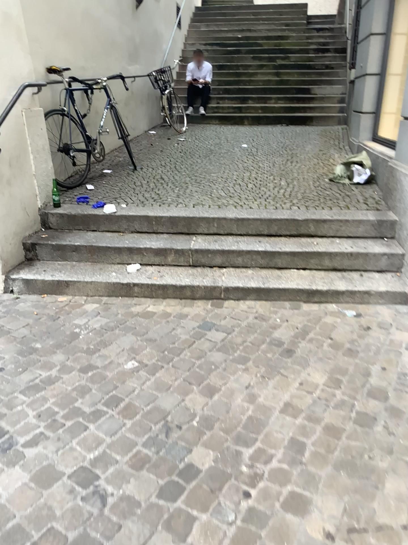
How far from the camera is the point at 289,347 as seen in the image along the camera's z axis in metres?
2.43

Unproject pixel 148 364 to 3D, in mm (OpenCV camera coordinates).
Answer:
(-276, 494, 2277)

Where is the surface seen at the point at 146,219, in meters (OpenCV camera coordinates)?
(-0.43, -0.36, 3.40)

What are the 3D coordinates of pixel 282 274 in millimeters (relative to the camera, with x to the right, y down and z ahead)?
(534, 54, 3014)

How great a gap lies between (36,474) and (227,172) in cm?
363

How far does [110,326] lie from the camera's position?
105 inches

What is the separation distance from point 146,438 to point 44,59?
3.22 meters

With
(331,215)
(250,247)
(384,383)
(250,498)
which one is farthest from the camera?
(331,215)

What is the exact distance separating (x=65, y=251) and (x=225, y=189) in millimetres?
1616

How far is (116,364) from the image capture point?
2.28m

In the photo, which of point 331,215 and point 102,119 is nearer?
point 331,215

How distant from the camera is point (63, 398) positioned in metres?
2.04

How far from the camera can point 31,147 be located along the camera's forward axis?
10.9 ft

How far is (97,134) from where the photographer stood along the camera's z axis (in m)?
4.63

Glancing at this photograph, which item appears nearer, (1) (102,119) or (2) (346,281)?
(2) (346,281)

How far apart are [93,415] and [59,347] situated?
641 mm

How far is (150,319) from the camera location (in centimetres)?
273

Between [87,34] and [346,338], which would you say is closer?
[346,338]

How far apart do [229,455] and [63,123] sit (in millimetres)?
3350

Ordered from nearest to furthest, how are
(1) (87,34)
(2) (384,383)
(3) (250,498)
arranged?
1. (3) (250,498)
2. (2) (384,383)
3. (1) (87,34)

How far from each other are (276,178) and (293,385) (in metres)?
2.84

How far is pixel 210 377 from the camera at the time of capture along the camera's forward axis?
217cm

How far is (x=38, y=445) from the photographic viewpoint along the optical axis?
5.81ft
